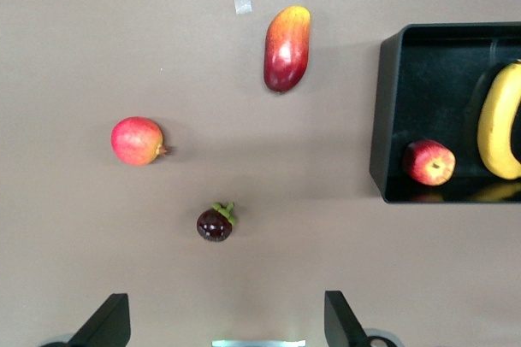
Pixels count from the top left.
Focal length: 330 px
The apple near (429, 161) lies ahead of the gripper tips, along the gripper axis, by 33.0 cm.
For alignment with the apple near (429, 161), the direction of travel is right.
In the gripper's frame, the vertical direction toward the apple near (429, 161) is up.
